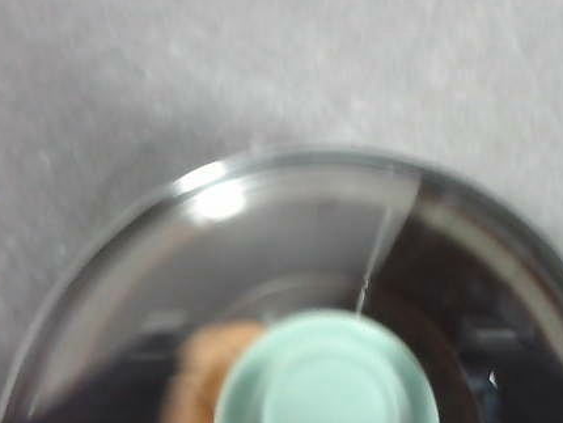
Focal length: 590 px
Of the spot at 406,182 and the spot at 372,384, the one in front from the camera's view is the spot at 372,384.
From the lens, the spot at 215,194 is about 175 millimetres away.
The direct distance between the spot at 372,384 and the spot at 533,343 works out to 73 millimetres.
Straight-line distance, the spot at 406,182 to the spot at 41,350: 111 millimetres.
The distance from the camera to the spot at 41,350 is 158 millimetres.
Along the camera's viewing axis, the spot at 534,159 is 329 millimetres out.
